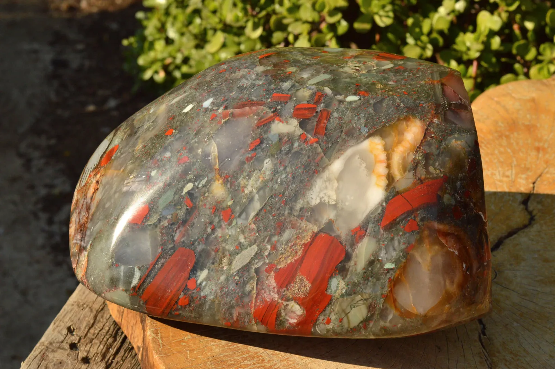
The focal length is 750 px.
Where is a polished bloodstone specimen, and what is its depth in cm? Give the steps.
Position in the image: (293, 197)
Edges: (73, 211), (483, 191)
Span in pixels = √((483 − 73)² + (211 − 191)²) = 410 px
True span ≈ 18.5 cm
Distance = focal length × true span ÷ span in pixels = 750 × 18.5 ÷ 410 = 33.8 cm
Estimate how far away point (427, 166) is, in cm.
33.4
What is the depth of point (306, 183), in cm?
33.7
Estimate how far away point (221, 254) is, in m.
0.337
